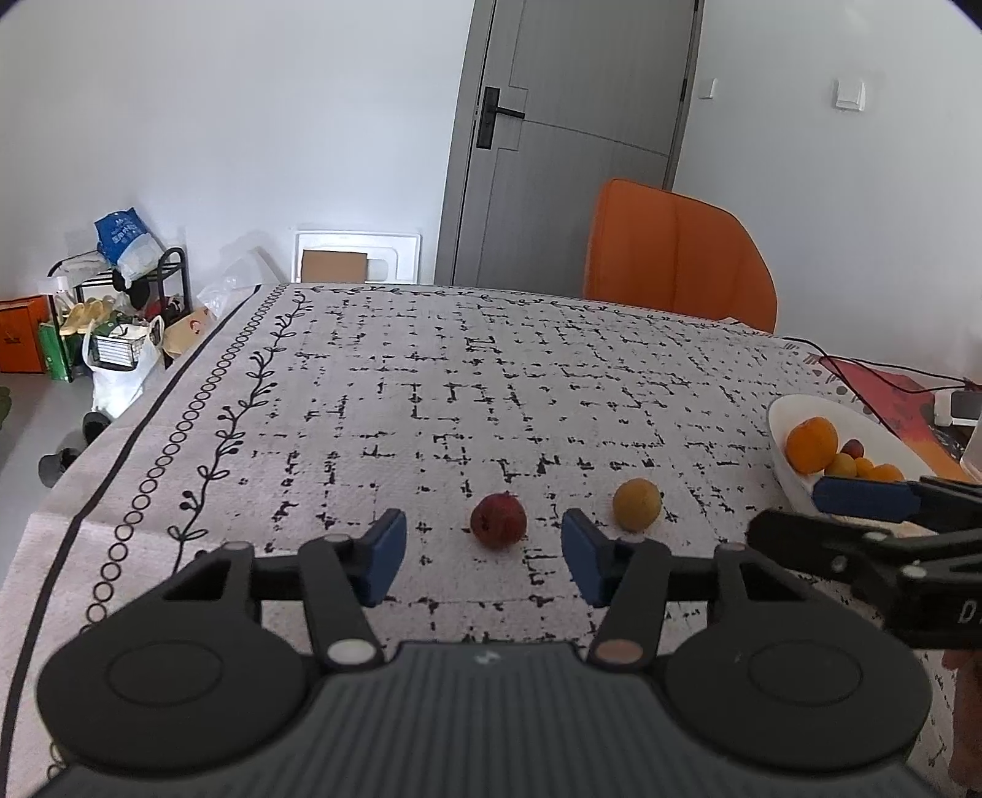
Operator: teleop here, will the small red fruit at (x=499, y=520) fit between the pads at 0.04 m open?
Robot: yes
Operator: How much is the distance from the orange chair at (x=679, y=258) to the yellow-brown fruit at (x=637, y=504)?
Robot: approximately 0.74 m
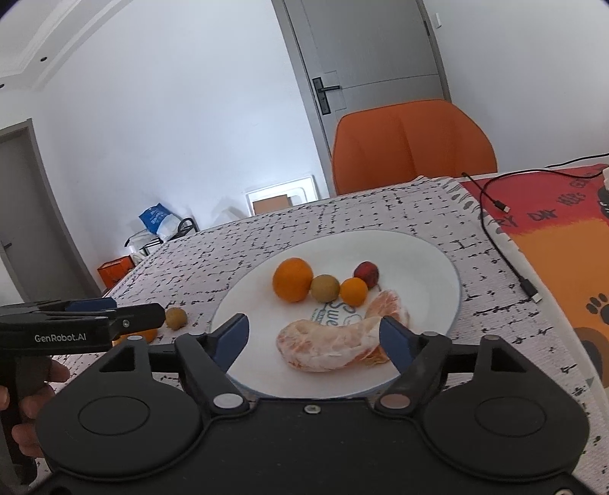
Operator: teleop here, will the small brown-green fruit at (x=324, y=288) fit between the pads at 0.01 m open?
Robot: no
Operator: How much is the distance from the white plate at (x=426, y=263) to the dark red fruit at (x=366, y=273)?
Robot: approximately 0.06 m
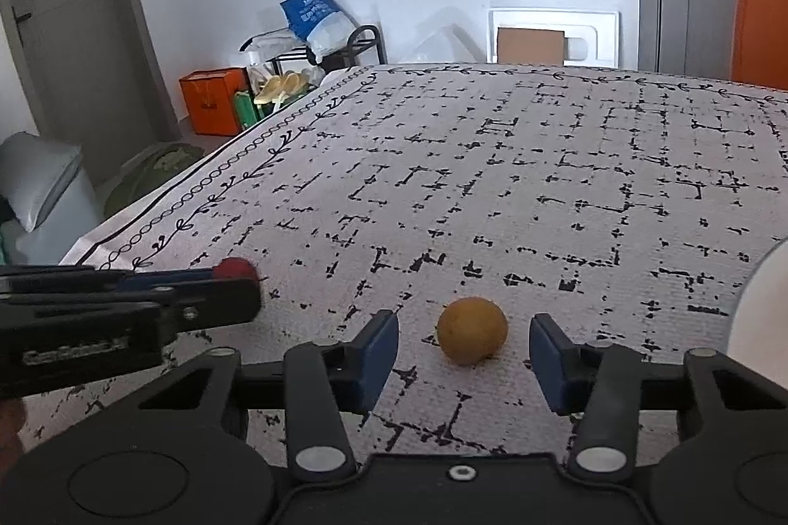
Operator: teleop here, will the brownish-yellow fruit fit between the pads at 0.06 m open?
Robot: yes
Operator: How much is the distance from the white plate at (x=781, y=273) to the brownish-yellow fruit at (x=472, y=330)?
Robot: approximately 0.12 m
